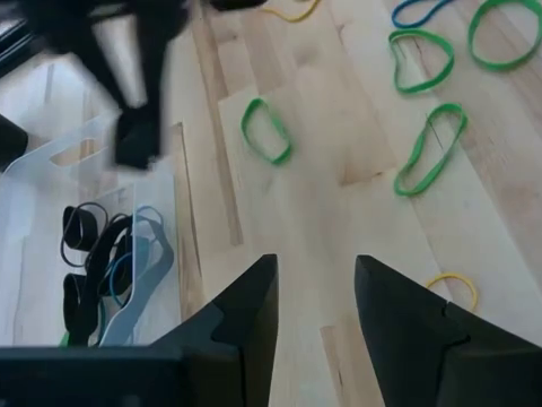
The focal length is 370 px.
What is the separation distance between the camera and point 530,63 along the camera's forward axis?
247 millimetres

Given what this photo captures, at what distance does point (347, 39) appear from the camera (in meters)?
0.325

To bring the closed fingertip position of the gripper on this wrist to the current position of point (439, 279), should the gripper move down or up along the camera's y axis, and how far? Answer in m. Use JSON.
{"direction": "down", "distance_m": 0.028}

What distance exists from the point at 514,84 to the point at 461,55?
0.045m

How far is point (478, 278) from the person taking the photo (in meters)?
0.216

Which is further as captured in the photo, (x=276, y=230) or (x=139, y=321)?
(x=139, y=321)

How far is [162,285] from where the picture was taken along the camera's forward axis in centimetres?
31.9

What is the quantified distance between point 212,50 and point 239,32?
3.5 centimetres

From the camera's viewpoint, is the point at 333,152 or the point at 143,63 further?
the point at 333,152

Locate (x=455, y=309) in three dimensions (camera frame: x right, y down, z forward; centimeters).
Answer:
(3.6, 2.1, 7.0)

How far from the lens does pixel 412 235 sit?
9.54 inches

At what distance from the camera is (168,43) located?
0.183 metres

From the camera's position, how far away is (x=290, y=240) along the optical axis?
0.921ft

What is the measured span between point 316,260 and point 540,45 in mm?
218

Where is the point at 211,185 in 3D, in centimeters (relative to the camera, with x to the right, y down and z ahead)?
(-5.3, -1.6, 33.4)

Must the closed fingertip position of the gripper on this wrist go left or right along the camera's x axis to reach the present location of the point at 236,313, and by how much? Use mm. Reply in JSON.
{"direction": "left", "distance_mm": 21}

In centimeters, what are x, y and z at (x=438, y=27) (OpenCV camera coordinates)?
(13.5, -14.1, 28.8)

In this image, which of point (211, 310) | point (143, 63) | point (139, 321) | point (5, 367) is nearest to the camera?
point (5, 367)

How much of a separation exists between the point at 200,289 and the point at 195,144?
0.470 ft

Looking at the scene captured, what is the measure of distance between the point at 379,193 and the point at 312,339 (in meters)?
0.113

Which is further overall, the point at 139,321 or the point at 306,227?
the point at 139,321

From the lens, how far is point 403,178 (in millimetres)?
259

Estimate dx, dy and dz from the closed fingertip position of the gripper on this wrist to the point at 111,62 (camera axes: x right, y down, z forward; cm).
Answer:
(-9.1, -8.8, 7.0)

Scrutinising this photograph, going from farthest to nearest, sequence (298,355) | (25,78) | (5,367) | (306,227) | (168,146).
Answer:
(25,78), (168,146), (306,227), (298,355), (5,367)

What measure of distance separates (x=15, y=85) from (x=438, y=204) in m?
0.639

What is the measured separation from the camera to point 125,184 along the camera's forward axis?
38.5cm

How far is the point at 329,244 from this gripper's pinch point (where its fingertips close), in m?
0.160
